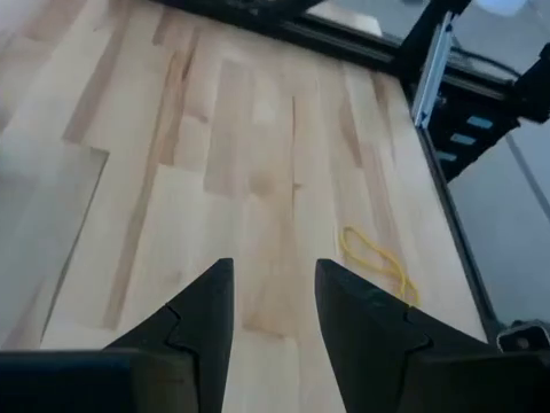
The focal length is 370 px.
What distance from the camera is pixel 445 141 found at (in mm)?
680

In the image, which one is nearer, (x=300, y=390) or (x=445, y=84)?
(x=300, y=390)

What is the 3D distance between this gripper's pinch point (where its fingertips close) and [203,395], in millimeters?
51

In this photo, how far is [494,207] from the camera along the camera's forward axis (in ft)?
6.529

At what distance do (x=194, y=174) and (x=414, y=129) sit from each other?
12.89 inches

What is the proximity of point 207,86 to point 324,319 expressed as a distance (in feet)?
1.228

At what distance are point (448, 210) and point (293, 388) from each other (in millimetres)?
286

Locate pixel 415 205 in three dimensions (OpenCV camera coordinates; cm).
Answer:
(15.5, -0.1, 42.7)

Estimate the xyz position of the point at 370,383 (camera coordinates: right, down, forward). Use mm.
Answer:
(18, 34, 73)

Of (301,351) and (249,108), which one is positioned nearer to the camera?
(301,351)

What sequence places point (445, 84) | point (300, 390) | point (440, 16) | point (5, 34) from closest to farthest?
point (300, 390), point (5, 34), point (440, 16), point (445, 84)

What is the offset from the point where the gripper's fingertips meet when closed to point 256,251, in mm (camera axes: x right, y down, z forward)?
(-17, 18, 207)

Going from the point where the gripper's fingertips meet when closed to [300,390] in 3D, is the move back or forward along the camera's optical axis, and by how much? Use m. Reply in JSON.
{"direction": "forward", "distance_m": 0.153}

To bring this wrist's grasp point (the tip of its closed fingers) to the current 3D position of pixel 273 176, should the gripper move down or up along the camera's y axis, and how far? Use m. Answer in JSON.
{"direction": "up", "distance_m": 0.051}

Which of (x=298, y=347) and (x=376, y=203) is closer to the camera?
(x=298, y=347)

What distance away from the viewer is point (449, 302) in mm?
362

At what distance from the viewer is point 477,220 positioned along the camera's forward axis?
1.869 m

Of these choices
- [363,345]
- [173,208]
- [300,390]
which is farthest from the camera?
[173,208]

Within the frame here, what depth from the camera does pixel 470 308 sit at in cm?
36.6

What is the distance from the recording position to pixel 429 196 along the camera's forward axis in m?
0.445

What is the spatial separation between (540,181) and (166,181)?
8.428 ft

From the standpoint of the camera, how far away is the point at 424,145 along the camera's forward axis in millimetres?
506

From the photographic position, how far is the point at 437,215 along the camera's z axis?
16.94 inches

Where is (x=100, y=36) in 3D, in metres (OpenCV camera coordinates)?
(-0.200, -0.195, 0.407)

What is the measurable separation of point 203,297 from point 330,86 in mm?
477

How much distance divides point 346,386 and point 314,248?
25.8 cm

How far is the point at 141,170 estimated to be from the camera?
32.2cm
